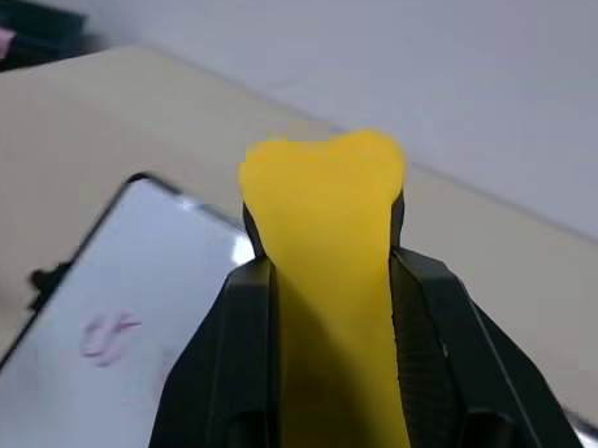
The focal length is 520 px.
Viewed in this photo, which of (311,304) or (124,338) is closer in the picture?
(311,304)

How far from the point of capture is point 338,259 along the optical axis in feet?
0.32

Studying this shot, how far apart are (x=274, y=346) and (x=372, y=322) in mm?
28

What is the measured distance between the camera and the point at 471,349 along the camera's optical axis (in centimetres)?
6.8

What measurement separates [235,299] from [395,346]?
0.109 feet

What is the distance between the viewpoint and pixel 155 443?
2.37 inches

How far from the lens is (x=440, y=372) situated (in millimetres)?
68

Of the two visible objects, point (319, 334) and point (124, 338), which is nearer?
point (319, 334)

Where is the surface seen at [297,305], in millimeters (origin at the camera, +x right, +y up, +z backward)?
(0, -15, -93)

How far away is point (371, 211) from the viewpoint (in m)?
0.10

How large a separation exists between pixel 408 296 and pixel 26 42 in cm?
81.8

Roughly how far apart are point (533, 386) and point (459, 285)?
0.71 inches

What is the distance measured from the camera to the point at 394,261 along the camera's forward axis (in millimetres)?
94

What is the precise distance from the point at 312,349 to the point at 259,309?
0.02 m

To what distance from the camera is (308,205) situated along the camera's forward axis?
0.325 feet

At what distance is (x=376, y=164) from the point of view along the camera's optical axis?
0.351 ft

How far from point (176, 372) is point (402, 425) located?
0.04 m

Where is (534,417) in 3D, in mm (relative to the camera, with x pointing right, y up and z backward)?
(28, -23, -62)

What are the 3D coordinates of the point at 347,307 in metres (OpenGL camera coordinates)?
(0.009, -0.015, -0.094)

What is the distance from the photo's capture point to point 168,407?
63 mm

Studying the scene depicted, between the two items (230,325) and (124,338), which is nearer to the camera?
(230,325)
